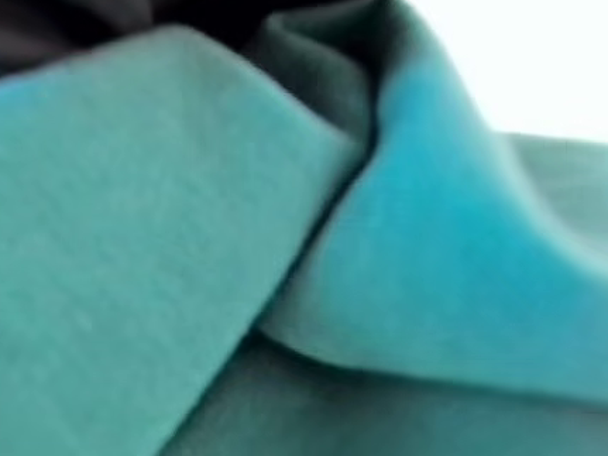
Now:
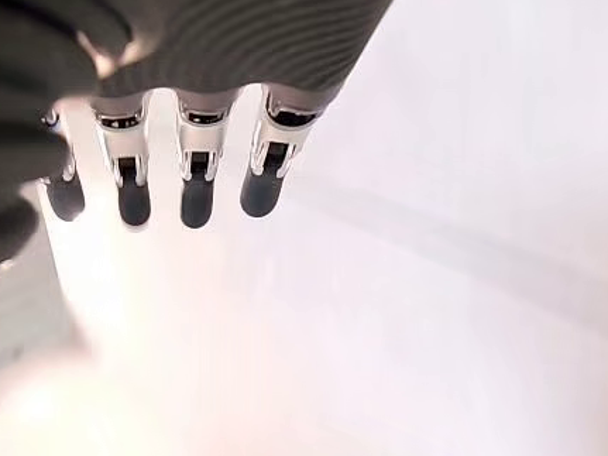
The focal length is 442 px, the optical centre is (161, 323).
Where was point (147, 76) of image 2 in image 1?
moved
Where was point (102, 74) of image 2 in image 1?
moved
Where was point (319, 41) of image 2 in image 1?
moved
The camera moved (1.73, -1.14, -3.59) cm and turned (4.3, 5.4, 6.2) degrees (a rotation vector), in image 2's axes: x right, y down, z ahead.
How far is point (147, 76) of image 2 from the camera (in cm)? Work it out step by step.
In image 1: it moved, so can't triangulate
Depth by eye ≈ 10.3 cm
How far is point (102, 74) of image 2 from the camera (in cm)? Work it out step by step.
In image 1: it moved, so can't triangulate
Depth by eye ≈ 8.4 cm
